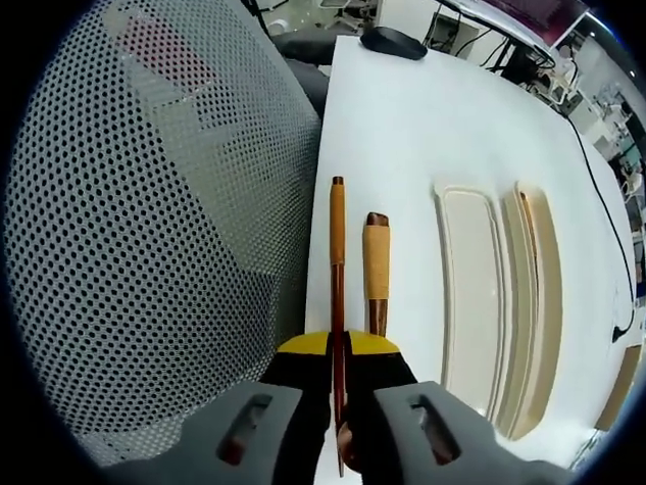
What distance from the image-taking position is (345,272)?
0.135 metres

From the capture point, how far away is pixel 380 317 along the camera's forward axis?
123 millimetres

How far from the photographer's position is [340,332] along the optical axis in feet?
0.386

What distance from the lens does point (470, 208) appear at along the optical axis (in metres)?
0.142

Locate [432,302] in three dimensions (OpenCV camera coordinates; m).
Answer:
(0.072, 0.041, 0.126)

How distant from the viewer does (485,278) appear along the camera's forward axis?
0.417ft

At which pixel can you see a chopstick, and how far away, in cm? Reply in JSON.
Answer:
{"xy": [337, 264], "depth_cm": 13.4}

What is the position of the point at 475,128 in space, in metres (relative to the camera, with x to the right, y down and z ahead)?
(0.164, -0.124, 0.167)

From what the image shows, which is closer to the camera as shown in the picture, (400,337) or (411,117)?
(400,337)

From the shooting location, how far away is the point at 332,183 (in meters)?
0.150

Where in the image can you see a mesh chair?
(149, 232)

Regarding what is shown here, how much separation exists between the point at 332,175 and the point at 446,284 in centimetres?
11.4

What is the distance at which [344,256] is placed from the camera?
136mm

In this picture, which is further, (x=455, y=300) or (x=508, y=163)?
(x=508, y=163)

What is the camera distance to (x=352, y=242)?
0.140m

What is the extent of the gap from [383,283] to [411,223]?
4.8cm

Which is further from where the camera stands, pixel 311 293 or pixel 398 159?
pixel 398 159

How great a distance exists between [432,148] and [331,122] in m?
0.093

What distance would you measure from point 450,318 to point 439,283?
0.026m
